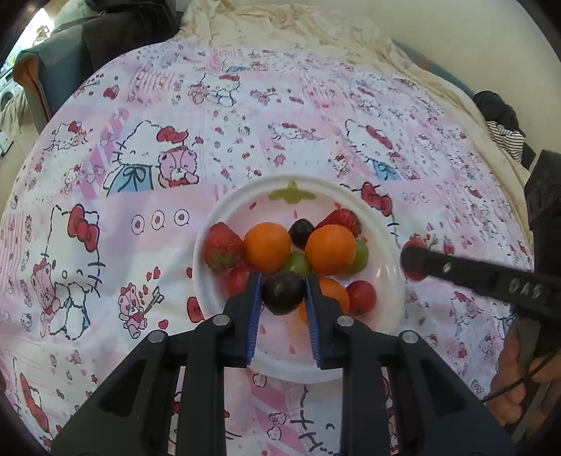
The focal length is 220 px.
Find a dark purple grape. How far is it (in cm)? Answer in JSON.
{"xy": [283, 293], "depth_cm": 11.0}
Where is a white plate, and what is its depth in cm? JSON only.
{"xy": [385, 280], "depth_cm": 19.9}
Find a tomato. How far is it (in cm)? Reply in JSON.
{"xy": [416, 276], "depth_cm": 13.4}
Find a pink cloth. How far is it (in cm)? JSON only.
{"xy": [140, 245], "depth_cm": 16.2}
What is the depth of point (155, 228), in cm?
17.0
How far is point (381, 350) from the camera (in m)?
0.062
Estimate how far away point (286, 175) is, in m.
0.223
